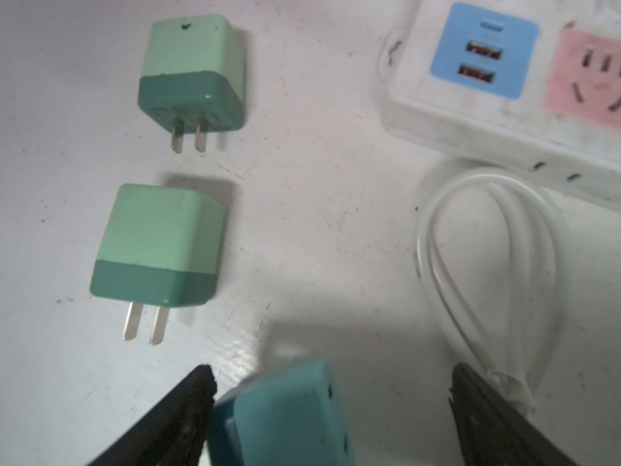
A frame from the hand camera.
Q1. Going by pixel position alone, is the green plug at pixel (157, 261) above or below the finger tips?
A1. above

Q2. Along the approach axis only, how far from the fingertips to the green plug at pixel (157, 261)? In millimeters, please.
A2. 27

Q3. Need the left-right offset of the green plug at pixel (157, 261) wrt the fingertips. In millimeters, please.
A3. left 69

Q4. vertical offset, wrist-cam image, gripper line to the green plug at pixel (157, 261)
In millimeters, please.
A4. up 28

